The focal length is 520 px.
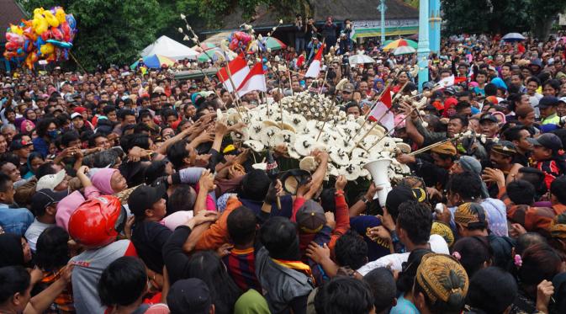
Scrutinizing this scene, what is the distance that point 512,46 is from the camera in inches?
880

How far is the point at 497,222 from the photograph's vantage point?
3939 millimetres

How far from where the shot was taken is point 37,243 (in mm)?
3426

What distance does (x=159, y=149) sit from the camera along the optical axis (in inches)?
224

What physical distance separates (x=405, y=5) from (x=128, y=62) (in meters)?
20.9

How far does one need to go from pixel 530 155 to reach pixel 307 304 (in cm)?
386

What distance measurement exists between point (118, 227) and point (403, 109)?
340 cm

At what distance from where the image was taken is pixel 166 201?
434 cm

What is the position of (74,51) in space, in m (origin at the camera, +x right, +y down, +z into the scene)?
(-9.65, -4.87, 23.98)

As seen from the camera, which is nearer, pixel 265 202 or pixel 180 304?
pixel 180 304

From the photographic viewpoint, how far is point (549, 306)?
302 cm

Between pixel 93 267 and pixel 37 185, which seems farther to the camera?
pixel 37 185

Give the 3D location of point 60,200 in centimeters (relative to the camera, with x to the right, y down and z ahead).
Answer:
(-185, 36, 430)

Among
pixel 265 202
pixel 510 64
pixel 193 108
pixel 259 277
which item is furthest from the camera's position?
pixel 510 64

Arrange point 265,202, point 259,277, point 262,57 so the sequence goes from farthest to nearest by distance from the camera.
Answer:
point 262,57
point 265,202
point 259,277

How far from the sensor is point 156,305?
2.77m

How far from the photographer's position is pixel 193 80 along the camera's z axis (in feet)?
49.7

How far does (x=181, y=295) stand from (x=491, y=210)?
2.55m

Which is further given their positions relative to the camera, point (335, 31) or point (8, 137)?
point (335, 31)

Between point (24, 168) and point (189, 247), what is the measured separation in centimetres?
422

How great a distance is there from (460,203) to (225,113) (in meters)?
2.48

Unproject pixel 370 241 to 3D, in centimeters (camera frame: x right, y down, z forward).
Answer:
(63, 61, 375)

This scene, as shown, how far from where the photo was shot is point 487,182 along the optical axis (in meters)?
5.02
